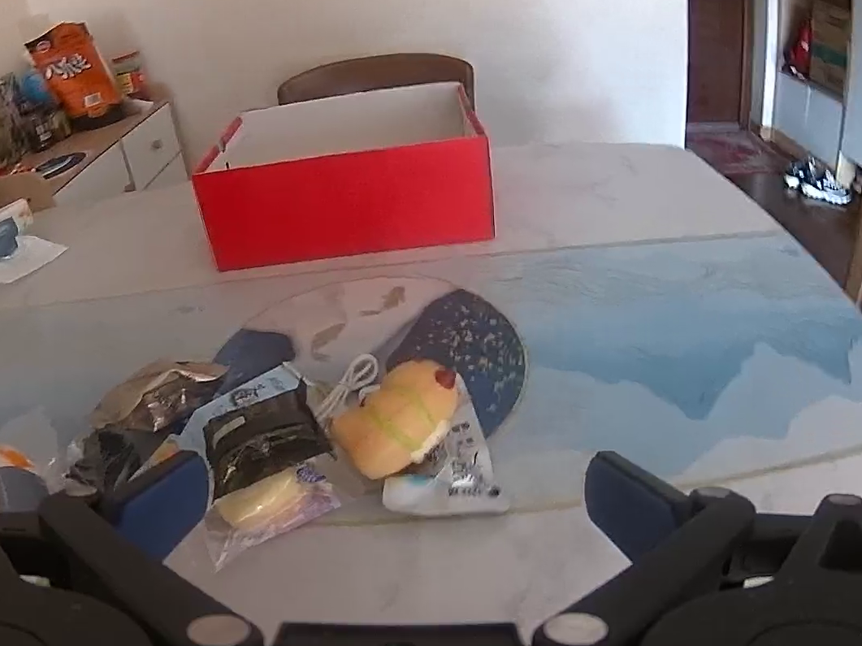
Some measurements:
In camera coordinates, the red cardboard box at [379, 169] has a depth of 53.4 cm.
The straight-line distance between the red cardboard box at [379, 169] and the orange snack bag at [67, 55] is 99.4 cm.
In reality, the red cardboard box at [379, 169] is 27.6 cm wide.
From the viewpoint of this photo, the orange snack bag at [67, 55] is 108.4 cm away.
